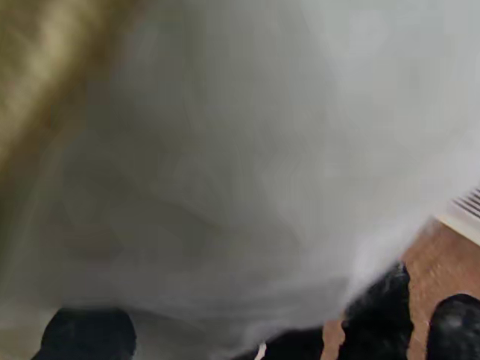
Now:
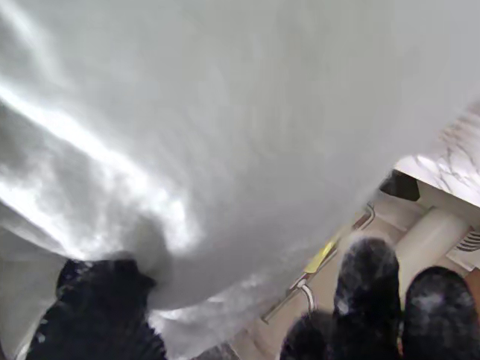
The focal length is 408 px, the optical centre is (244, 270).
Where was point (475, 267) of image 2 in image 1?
hidden
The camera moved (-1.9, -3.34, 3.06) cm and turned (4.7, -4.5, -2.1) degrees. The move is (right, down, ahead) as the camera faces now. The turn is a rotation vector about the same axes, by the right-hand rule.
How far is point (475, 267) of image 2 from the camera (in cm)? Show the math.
In image 1: hidden, so can't triangulate
Depth by eye ≈ 45.9 cm
